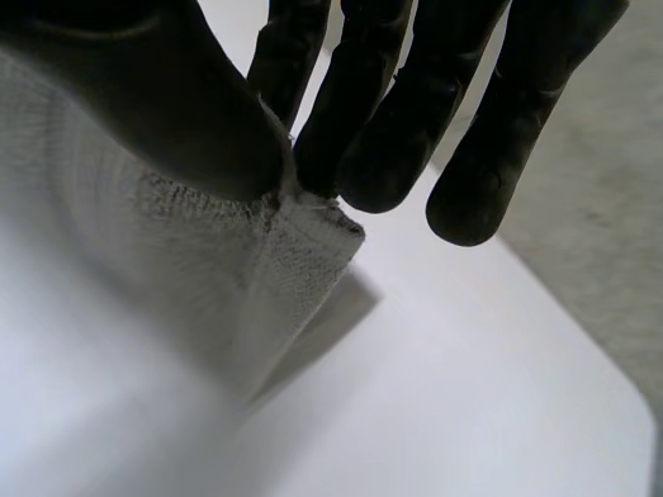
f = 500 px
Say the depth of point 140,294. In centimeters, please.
30.5cm
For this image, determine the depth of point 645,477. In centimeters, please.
54.0cm
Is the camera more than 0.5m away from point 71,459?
no
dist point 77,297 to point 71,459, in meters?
0.091m
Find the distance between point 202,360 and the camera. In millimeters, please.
309mm
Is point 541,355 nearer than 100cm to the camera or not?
yes
